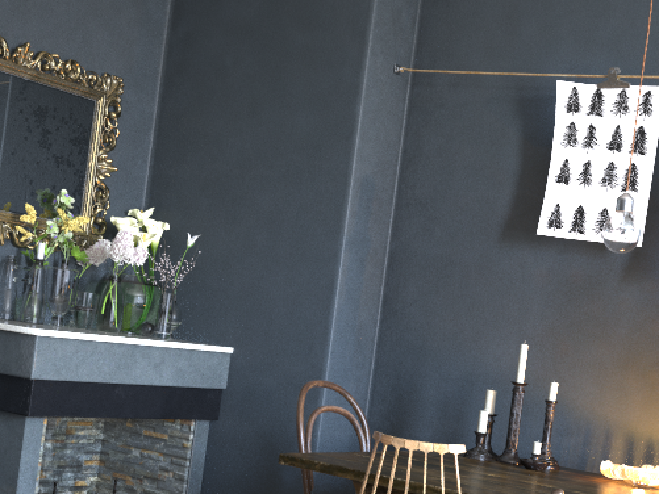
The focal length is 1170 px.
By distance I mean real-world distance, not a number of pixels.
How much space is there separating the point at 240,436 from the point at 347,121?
1322mm

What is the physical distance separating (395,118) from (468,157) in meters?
0.36

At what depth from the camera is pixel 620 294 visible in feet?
13.4

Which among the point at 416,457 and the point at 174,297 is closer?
the point at 416,457

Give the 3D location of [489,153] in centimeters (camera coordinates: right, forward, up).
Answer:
(62, 449, 36)

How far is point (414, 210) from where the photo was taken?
466 cm

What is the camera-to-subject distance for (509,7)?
4529mm

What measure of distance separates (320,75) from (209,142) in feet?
1.99

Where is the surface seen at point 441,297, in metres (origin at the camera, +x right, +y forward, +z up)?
(0.44, 4.53, -0.20)

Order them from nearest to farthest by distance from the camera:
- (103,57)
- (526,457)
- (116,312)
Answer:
(526,457) < (116,312) < (103,57)

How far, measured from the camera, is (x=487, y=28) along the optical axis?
15.0 ft

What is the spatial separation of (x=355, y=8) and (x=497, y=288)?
122 centimetres

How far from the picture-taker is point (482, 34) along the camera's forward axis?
15.0 feet

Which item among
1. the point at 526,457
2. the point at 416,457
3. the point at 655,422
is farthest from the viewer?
the point at 526,457

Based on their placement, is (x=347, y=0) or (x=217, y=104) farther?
(x=217, y=104)

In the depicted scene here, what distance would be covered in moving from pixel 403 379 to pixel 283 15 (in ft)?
5.08

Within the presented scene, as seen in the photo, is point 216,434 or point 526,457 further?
point 216,434

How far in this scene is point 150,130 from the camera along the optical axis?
16.9 ft

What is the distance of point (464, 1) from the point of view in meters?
4.65

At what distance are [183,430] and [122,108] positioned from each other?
4.57ft

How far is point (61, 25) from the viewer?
15.5ft

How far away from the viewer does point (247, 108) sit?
4.86 meters

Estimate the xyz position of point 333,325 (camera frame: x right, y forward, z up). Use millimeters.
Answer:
(16, 4459, -300)
